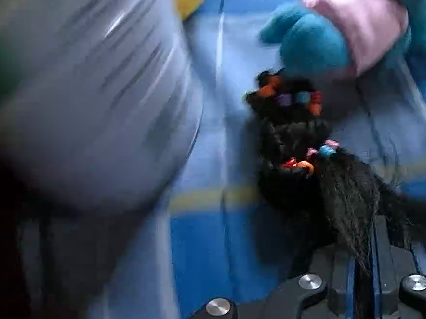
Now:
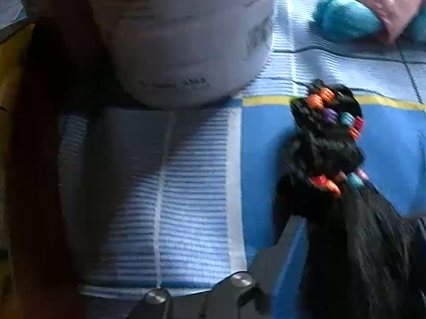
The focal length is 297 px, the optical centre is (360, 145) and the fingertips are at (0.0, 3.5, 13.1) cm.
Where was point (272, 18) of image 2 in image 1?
[184, 91]
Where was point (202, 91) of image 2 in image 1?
[125, 201]
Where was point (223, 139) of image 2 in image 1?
[155, 243]
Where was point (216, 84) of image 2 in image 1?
[135, 193]
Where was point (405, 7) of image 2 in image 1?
[376, 30]
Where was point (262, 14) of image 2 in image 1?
[157, 107]
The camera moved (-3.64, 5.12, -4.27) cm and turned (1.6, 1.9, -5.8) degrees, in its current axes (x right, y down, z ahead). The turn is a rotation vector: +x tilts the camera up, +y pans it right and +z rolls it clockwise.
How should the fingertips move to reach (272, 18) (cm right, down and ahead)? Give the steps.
Match in image 1: (184, 91)
Lens distortion: too large to triangulate
Depth by eye ~ 16.8 cm
Right of the camera ~ -5.5 cm
Down from the camera ~ -8.0 cm
From the fingertips = (right, down, depth) - fingertips = (-5.5, -8.0, 16.8) - (0.0, 3.5, 13.1) = (-5.5, -11.5, 3.7) cm
Would the fingertips close on that exact spot? no
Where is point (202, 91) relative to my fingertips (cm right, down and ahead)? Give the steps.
Match in image 1: (125, 201)
Lens distortion: too large to triangulate
Depth by eye ~ 15.3 cm
Right of the camera ~ -9.2 cm
Down from the camera ~ -3.2 cm
From the fingertips = (right, down, depth) - fingertips = (-9.2, -3.2, 15.3) - (0.0, 3.5, 13.1) = (-9.2, -6.7, 2.2) cm
Would the fingertips close on that exact spot? no
